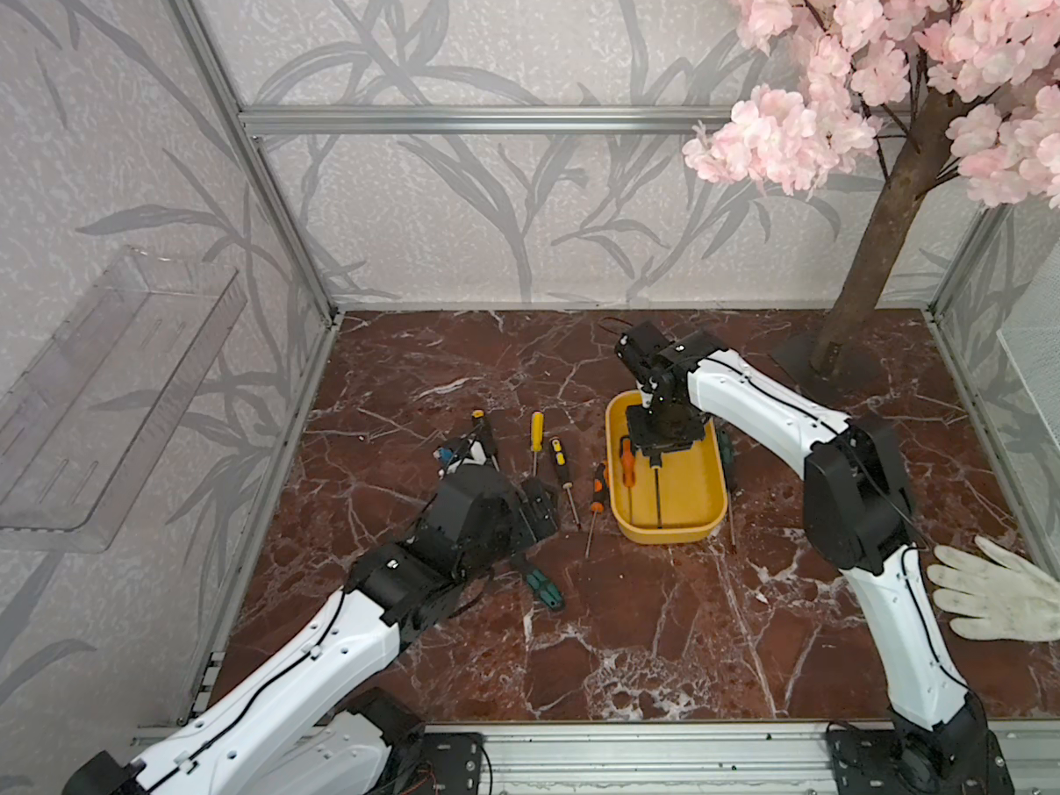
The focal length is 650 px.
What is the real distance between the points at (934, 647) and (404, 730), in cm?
53.8
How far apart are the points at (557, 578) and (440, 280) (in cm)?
61.2
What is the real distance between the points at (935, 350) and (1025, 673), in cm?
54.9
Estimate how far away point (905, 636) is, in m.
0.619
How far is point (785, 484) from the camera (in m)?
0.993
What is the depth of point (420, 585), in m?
0.559
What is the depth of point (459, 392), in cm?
111.2
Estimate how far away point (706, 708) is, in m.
0.793
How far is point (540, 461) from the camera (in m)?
1.020
